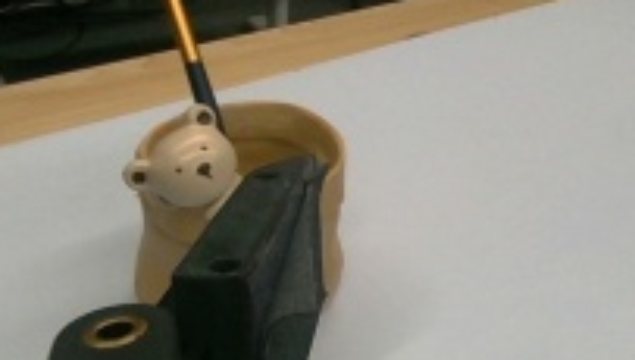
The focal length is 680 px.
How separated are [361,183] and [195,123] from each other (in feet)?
0.541

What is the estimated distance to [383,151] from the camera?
40.8 centimetres

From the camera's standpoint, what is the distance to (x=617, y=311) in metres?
0.310

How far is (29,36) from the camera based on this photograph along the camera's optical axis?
6.410ft

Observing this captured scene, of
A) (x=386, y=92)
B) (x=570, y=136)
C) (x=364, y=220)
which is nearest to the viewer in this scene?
(x=364, y=220)

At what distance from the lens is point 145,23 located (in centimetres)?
206.0

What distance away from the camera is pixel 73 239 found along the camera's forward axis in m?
0.338

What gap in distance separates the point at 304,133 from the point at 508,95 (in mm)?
232

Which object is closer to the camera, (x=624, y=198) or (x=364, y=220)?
(x=364, y=220)

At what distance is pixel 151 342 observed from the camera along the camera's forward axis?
7.1 cm

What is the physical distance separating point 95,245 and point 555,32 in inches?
16.18

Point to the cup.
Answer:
[229,192]

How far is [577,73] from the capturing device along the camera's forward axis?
1.655 feet

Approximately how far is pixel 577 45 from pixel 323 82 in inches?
9.09

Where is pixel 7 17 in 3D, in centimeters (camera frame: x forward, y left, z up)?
(203.2, 84.5, 45.2)

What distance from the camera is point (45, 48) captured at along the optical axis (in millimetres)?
1908

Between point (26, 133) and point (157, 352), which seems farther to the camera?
point (26, 133)

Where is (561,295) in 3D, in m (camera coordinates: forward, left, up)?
(0.318, -0.119, -0.057)
